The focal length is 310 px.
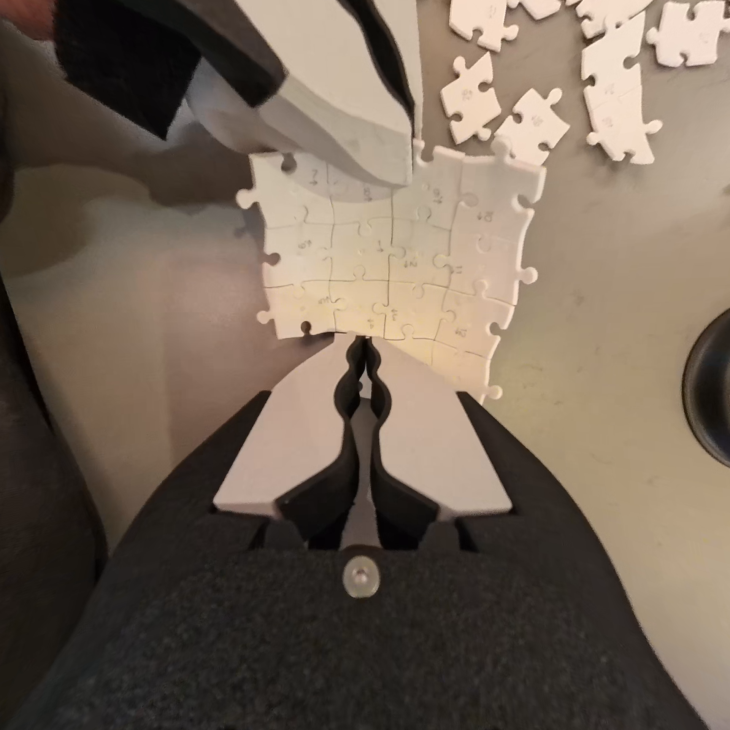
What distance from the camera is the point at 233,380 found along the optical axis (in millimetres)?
157

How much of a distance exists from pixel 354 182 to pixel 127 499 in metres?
0.187

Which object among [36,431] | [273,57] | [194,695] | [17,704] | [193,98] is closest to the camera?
[194,695]

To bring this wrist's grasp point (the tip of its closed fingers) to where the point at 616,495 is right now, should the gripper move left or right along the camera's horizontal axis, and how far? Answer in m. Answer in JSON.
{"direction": "right", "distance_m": 0.130}

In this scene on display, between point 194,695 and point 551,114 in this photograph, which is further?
point 551,114

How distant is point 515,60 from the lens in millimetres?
149

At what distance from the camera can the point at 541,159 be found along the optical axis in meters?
0.149

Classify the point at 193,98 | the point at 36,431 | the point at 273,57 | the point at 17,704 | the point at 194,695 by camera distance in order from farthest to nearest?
the point at 36,431 > the point at 17,704 > the point at 193,98 > the point at 273,57 > the point at 194,695

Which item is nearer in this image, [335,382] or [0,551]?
[335,382]

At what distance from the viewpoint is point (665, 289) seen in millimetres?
154

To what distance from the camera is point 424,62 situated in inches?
5.89

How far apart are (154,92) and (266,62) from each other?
33 millimetres

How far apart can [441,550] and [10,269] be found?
0.758 feet

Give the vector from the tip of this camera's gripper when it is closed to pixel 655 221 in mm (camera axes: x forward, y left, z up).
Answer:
(9, -145, 61)

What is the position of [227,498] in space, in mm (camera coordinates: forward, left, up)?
(64, 29, -28)

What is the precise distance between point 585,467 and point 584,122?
0.172 metres

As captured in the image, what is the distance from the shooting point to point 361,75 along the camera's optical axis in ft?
0.245

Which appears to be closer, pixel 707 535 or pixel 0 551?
pixel 0 551

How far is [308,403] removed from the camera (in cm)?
9.0

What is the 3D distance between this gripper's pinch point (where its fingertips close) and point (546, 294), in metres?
0.096

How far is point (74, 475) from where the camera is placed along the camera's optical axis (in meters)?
0.158

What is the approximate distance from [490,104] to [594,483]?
0.641ft

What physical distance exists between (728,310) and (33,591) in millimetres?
339

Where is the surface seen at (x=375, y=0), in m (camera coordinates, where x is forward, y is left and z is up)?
(0.074, -0.003, 0.088)

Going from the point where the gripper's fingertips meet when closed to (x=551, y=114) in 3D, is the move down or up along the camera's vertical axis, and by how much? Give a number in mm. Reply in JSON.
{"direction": "up", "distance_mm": 110}

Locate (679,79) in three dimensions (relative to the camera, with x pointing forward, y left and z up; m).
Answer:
(0.149, -0.153, 0.139)

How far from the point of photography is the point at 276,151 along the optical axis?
0.331 ft
